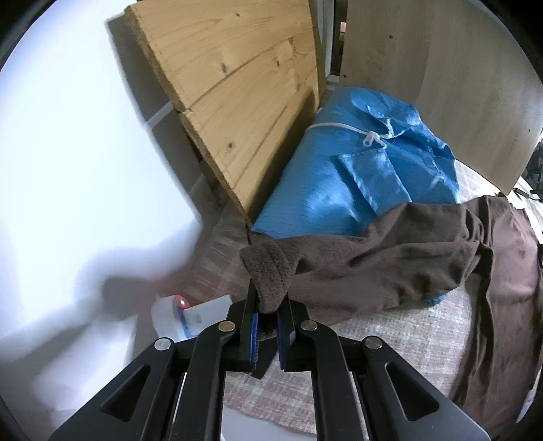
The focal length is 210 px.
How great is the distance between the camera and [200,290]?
23.8cm

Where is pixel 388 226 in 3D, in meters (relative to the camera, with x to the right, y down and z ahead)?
(0.121, 0.000, 0.182)

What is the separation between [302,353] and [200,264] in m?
0.213

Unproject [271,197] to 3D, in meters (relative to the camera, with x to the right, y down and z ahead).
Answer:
(0.004, -0.033, 0.228)

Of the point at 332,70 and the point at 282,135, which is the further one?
the point at 332,70

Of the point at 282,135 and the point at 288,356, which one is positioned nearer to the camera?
the point at 288,356

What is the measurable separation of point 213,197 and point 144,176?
11.7cm

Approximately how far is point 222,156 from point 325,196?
108mm

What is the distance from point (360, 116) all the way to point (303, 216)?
18.8 cm

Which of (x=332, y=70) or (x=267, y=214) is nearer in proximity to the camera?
(x=267, y=214)

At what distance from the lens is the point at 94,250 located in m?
0.117

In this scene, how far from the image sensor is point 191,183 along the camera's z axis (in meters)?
0.209

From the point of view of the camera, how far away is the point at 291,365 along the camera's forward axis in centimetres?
6.2

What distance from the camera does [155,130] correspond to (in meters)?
0.139

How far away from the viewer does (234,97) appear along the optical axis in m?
0.158

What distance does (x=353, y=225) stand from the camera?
19.9 cm

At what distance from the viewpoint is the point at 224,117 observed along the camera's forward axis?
156 millimetres

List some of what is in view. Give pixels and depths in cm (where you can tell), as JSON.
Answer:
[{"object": "blue tied bag", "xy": [356, 183], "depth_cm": 21.2}, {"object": "pale panel", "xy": [424, 68]}, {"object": "leaning wooden board", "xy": [237, 84], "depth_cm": 15.5}, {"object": "checked sheet", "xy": [390, 335], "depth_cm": 19.2}, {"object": "brown fleece garment", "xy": [407, 257]}, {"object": "red light", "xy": [179, 305], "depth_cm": 18.2}]
